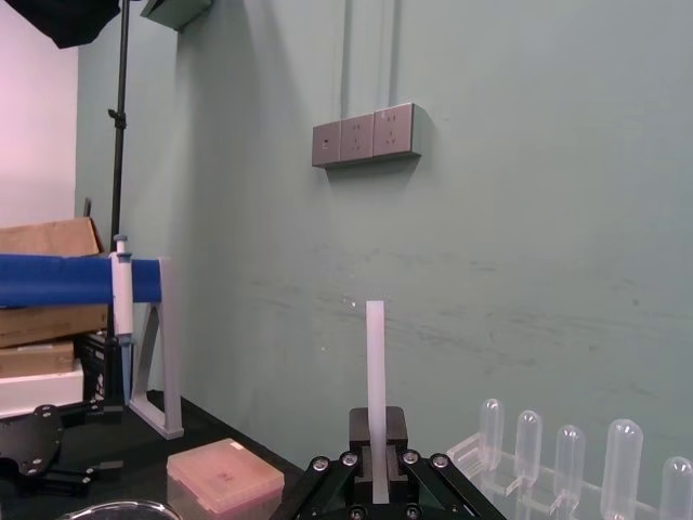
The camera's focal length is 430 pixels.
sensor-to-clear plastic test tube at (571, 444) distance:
22 centimetres
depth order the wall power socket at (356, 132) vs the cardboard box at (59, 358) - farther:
The cardboard box
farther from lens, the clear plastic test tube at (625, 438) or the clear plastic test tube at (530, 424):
The clear plastic test tube at (530, 424)
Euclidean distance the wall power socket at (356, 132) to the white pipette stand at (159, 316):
49 centimetres
